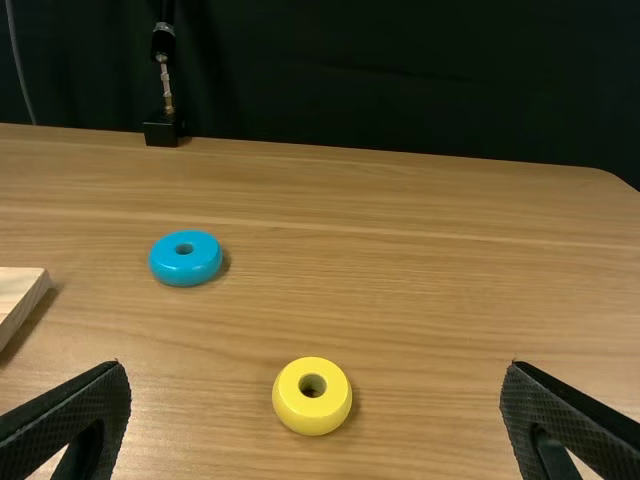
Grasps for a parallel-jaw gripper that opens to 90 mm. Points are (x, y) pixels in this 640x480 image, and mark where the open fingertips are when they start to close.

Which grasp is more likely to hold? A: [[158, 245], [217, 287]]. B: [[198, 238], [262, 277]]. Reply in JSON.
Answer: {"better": "A", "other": "slips"}

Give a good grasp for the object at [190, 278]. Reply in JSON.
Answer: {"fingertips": [[137, 271], [233, 256]]}

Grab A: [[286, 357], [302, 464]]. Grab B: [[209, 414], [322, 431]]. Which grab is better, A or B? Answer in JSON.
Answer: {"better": "A", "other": "finger_hits_object"}

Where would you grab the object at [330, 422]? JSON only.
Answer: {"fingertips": [[256, 396], [366, 410]]}

